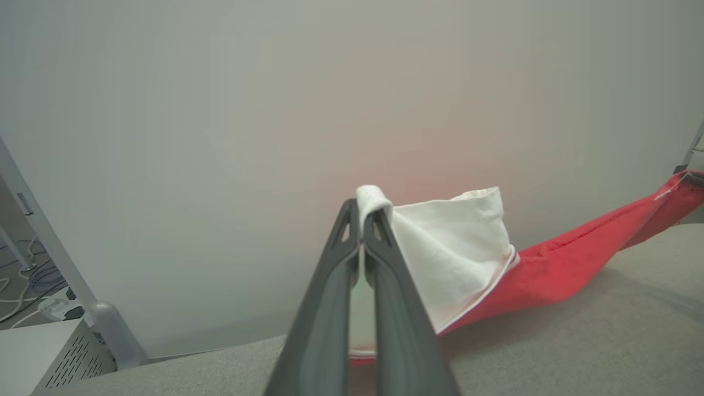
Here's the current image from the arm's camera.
I'm trying to figure out if the plain pale wall at pixel column 247, row 110 or the spot at pixel column 621, row 117 is closer to the camera. Which? Looks like the plain pale wall at pixel column 247, row 110.
Estimate depth: the slanted grey metal post at pixel column 61, row 258. Measure in millimeters. 394 millimetres from the camera.
I want to know how far the spot at pixel column 556, row 81 is from the camera. Measure in millimeters. 408 millimetres.
